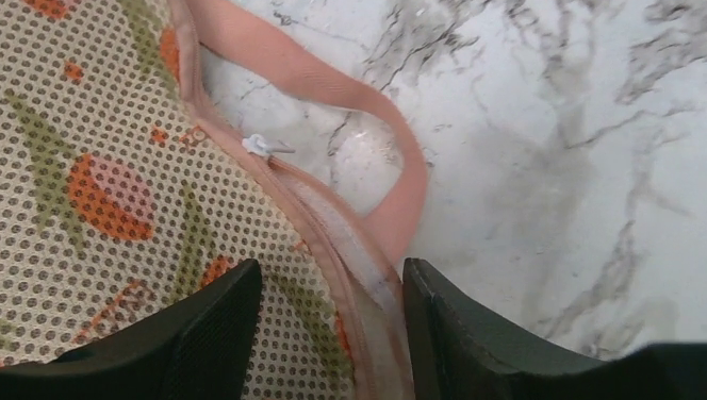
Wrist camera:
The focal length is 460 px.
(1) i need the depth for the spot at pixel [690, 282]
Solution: about 0.185 meters
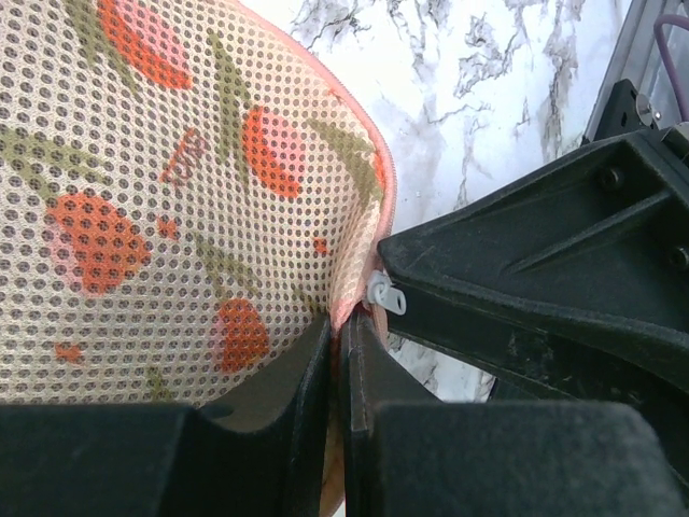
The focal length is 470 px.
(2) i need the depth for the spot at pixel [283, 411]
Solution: about 0.072 meters
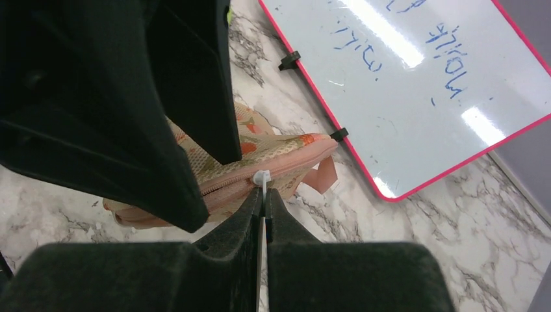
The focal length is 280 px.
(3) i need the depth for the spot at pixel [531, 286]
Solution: about 0.482 meters
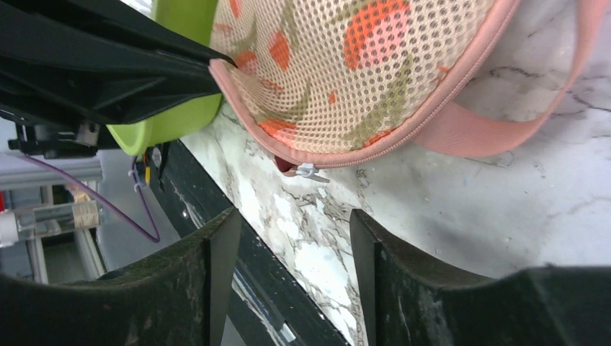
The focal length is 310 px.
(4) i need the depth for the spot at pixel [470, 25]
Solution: about 0.095 meters
